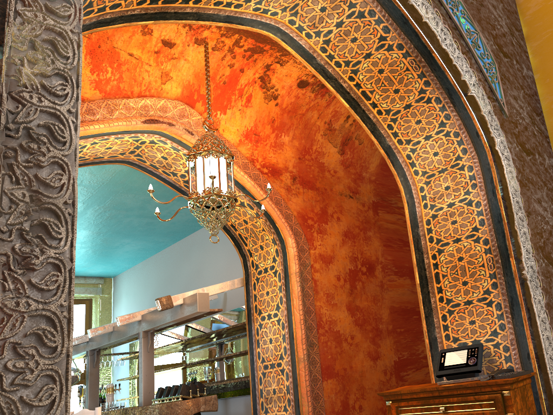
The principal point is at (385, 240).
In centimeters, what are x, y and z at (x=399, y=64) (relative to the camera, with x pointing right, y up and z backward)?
(8, 167, -437)

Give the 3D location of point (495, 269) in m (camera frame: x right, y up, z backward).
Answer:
(1.04, -0.28, -4.42)

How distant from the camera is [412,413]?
4349mm

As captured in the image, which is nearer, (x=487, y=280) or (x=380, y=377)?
(x=487, y=280)

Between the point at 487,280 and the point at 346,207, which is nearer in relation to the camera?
the point at 487,280

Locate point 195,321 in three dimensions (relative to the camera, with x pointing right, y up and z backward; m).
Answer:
(-3.74, -1.59, -9.02)

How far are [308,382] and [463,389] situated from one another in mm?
2647

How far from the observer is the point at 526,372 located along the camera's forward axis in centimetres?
397

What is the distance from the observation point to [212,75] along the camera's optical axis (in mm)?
5657

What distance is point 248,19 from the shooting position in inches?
154

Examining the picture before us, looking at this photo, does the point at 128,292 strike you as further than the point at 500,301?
Yes

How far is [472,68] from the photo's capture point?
4.82 m

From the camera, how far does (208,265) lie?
29.3 feet

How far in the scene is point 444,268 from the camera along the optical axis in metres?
4.79

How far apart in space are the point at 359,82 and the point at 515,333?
2.88 m

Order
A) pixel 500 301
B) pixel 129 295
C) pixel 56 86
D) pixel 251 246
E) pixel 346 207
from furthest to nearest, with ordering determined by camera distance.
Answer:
pixel 129 295 > pixel 346 207 > pixel 251 246 > pixel 500 301 > pixel 56 86

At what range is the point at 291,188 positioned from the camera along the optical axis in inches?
268

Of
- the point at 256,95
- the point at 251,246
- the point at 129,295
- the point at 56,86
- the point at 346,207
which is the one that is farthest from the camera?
the point at 129,295

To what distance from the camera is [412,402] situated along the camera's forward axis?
4339 mm

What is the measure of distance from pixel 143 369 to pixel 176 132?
3.72 m

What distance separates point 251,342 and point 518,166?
4.47m

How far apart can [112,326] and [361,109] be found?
19.6 feet

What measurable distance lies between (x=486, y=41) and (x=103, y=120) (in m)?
4.32
